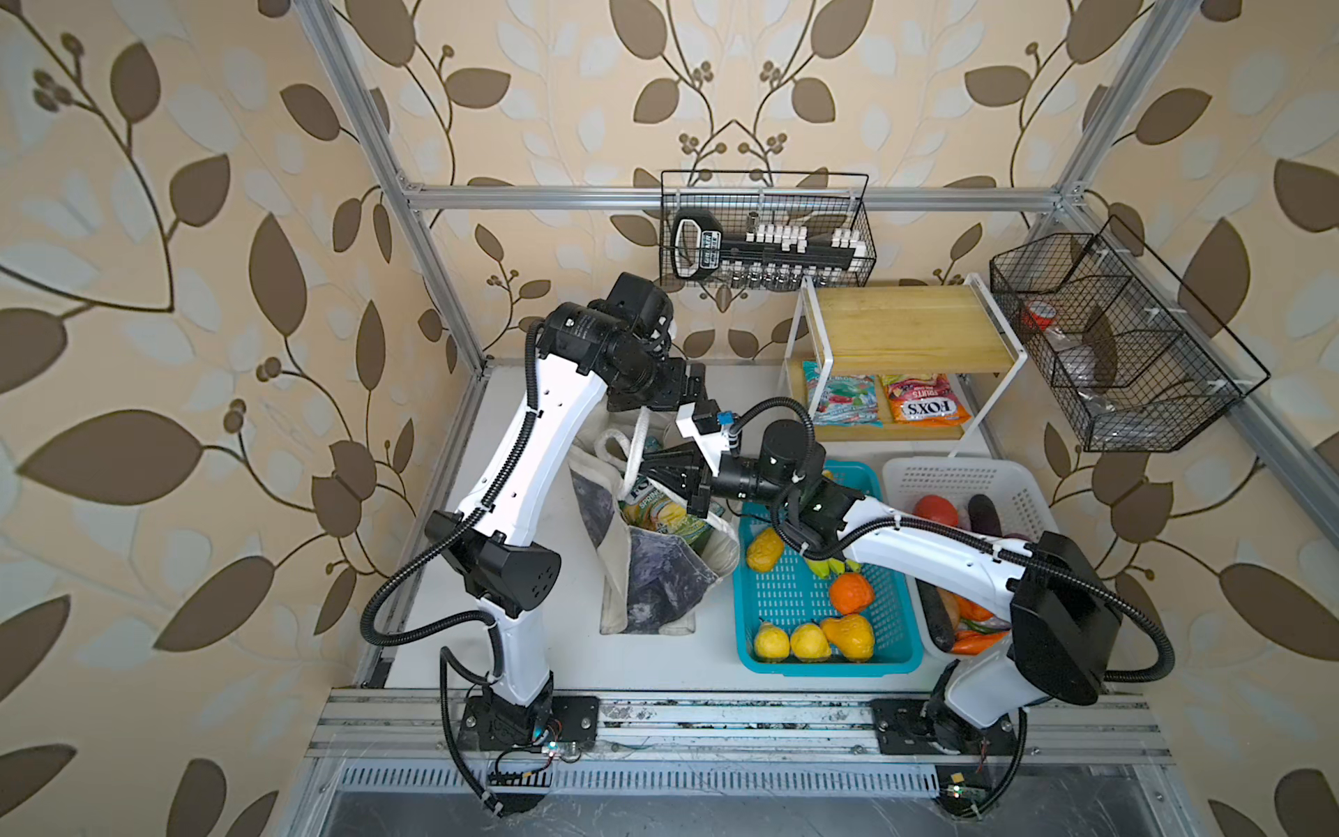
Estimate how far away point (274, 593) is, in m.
0.672
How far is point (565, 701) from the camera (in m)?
0.769
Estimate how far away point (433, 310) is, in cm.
108.4
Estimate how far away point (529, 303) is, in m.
1.134
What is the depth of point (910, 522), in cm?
54.5
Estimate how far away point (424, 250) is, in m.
1.005
